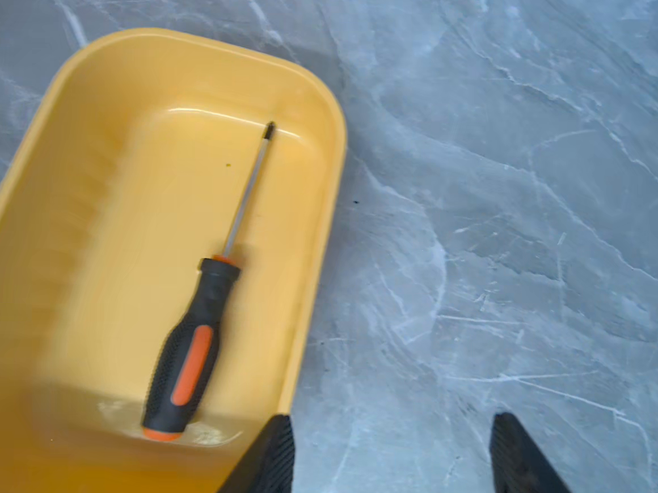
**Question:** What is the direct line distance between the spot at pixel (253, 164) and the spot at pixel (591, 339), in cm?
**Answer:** approx 28.4 cm

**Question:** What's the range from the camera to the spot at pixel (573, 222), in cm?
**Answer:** Approximately 28.4 cm.

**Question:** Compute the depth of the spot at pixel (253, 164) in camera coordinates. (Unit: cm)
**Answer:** 29.1 cm from the camera.

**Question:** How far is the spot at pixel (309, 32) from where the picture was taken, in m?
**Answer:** Maybe 0.320 m.

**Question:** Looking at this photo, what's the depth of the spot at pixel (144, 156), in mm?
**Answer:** That's 296 mm.

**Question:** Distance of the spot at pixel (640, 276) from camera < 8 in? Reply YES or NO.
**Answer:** NO

